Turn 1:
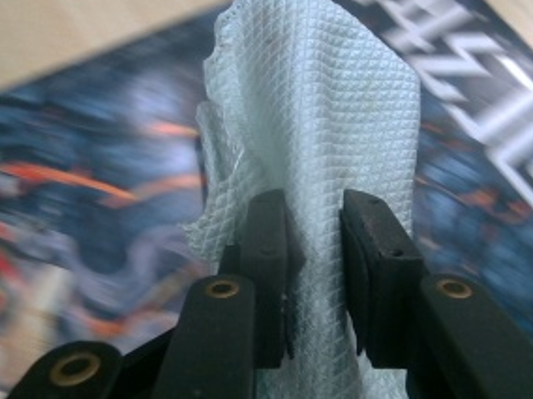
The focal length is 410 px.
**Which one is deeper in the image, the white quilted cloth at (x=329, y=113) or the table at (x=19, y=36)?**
The table is the more distant one.

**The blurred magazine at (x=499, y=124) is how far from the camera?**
Depth: 142 millimetres.

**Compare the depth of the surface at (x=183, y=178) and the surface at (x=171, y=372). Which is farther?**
My answer is the surface at (x=183, y=178).

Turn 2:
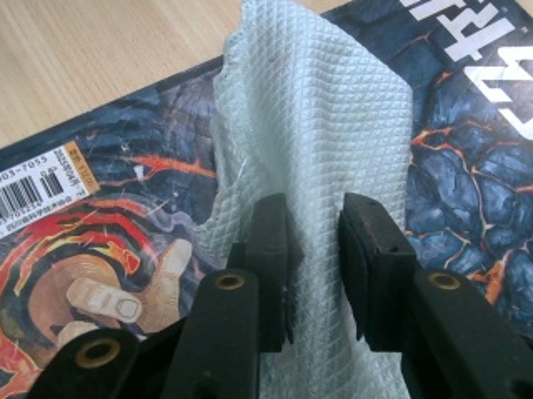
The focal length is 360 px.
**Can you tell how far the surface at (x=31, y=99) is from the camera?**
134 millimetres.

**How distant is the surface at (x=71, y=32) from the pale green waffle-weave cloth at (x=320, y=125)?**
Around 116 millimetres, point to point.

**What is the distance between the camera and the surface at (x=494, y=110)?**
140 millimetres, roughly.

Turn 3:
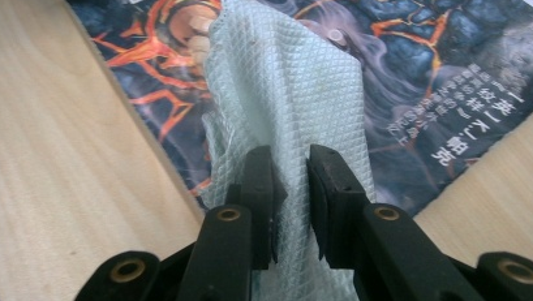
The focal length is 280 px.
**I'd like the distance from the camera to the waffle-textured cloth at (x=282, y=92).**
Roughly 92 millimetres.

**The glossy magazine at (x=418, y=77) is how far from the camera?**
Looks like 142 millimetres.

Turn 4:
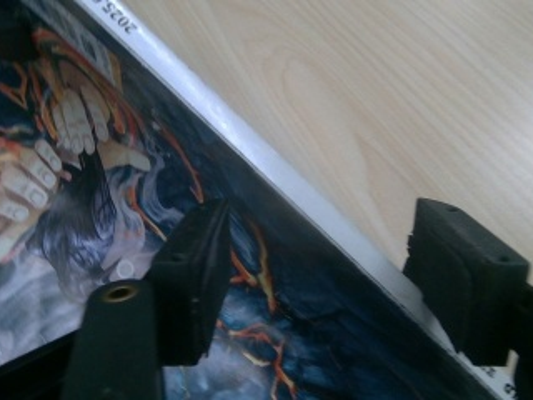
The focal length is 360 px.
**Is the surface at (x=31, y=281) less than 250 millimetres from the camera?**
Yes.

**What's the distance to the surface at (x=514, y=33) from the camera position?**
The surface at (x=514, y=33) sits about 246 millimetres away.

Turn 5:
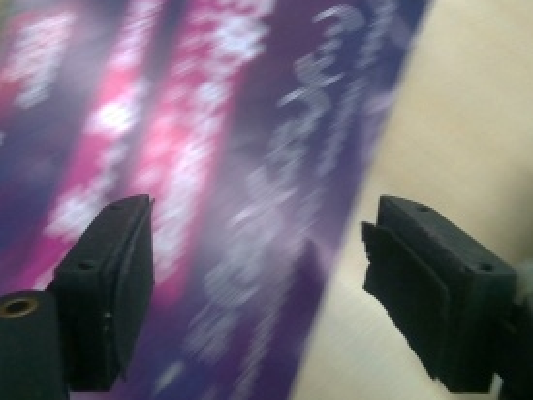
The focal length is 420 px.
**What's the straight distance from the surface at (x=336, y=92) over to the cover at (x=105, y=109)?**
Looks like 78 millimetres.

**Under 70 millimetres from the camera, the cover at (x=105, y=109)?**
No.

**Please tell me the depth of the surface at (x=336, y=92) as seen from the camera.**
Approximately 149 millimetres.

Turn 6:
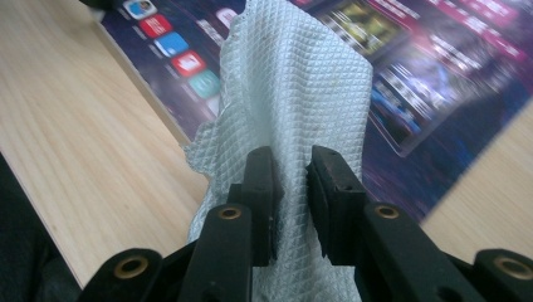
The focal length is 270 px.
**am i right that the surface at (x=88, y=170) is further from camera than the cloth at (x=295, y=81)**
Yes.

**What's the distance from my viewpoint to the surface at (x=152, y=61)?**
I'd estimate 131 millimetres.

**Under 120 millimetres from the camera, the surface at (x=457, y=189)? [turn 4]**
No.

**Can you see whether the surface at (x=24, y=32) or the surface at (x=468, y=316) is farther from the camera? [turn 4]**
That would be the surface at (x=24, y=32).

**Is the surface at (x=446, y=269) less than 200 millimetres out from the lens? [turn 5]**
Yes.

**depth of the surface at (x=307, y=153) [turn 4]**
I'd say 197 millimetres.

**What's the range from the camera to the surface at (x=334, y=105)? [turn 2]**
Its depth is about 101 millimetres.

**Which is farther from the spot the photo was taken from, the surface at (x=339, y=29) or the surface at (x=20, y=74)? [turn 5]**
The surface at (x=339, y=29), it's more distant.

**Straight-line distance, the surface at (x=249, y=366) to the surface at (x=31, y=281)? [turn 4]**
They're about 105 millimetres apart.

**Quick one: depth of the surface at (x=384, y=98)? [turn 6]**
It's roughly 140 millimetres from the lens.

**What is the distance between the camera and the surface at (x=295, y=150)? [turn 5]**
That's 140 millimetres.

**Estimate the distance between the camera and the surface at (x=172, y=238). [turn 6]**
It's 111 millimetres away.

